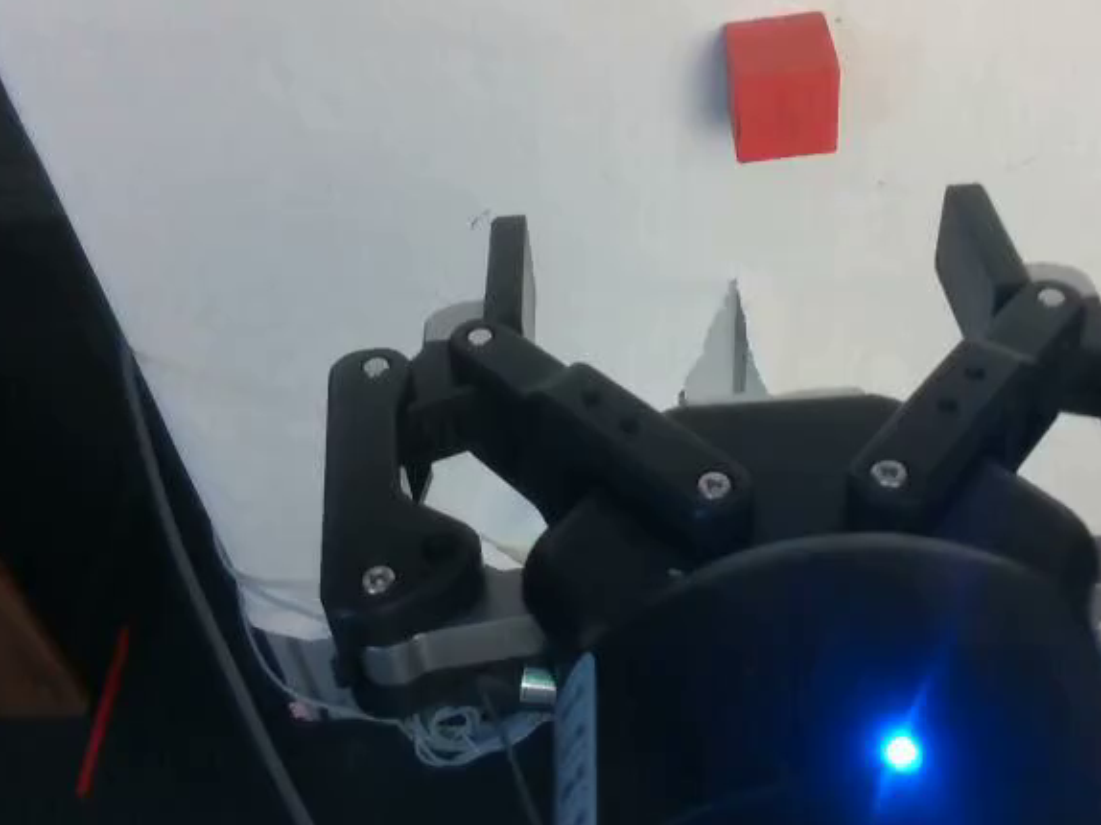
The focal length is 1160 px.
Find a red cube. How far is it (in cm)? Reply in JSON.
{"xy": [781, 85], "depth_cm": 54.3}
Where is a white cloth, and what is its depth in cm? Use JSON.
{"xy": [361, 100], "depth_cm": 60.8}
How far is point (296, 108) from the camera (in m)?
0.610
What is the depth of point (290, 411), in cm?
77.6
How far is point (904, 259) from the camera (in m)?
0.687
